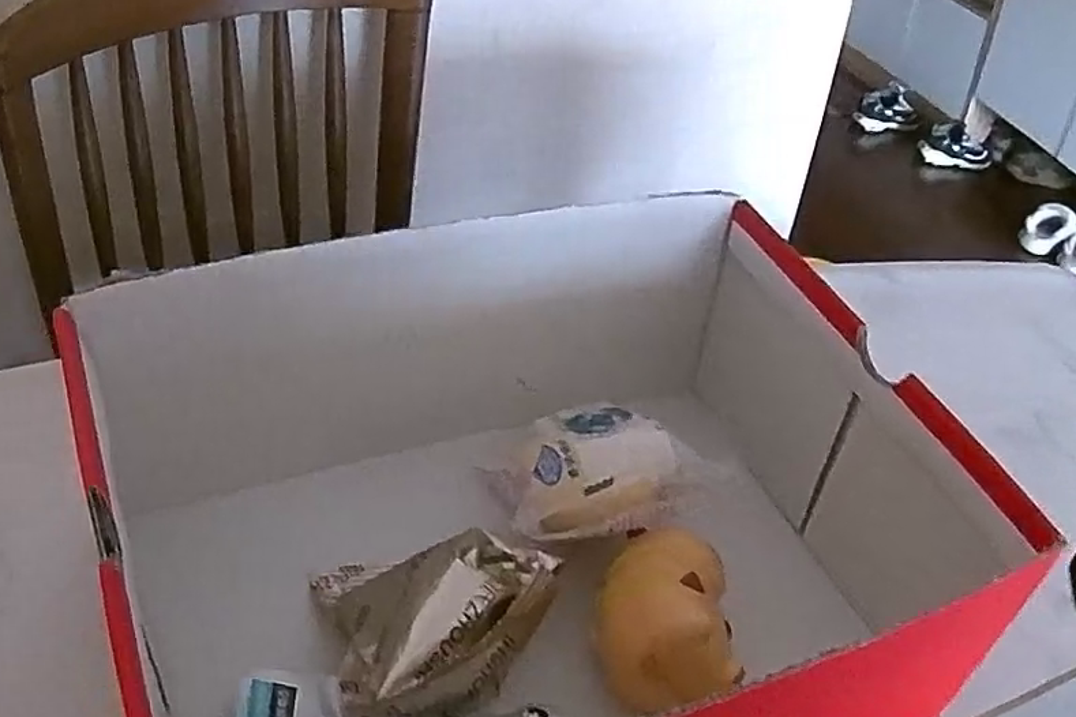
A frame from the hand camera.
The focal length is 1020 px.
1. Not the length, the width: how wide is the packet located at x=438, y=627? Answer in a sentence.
Width-wise, the packet located at x=438, y=627 comes in at 7.5 cm.
